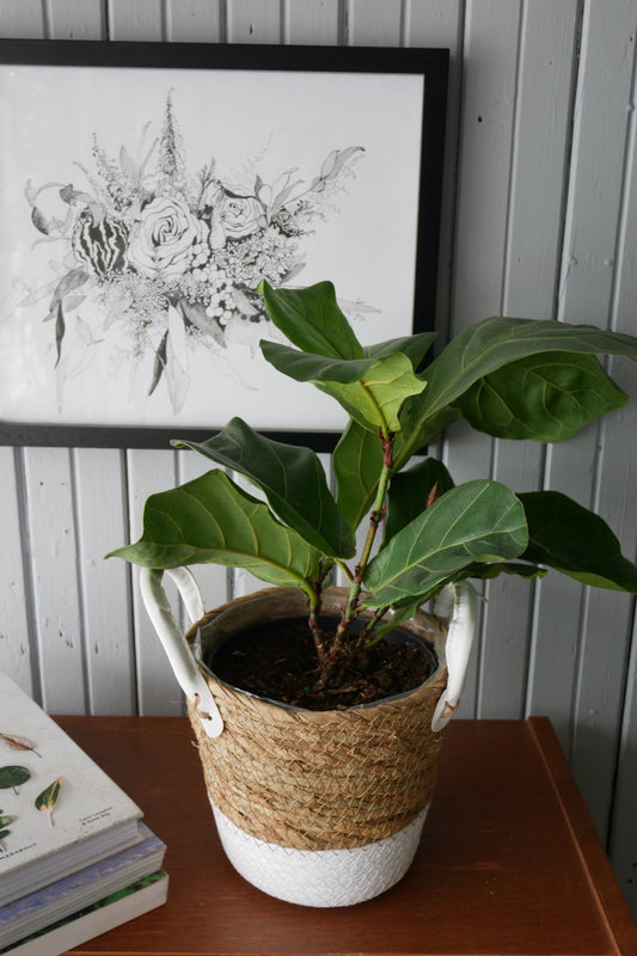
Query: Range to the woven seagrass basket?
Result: 902 millimeters
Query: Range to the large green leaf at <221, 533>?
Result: 927 millimeters
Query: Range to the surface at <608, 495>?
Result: 1196 millimeters
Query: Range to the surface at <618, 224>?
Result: 1133 millimeters
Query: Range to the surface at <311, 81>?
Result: 1082 millimeters
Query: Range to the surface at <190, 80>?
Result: 1084 millimeters
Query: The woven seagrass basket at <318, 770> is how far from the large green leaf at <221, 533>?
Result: 199 millimeters
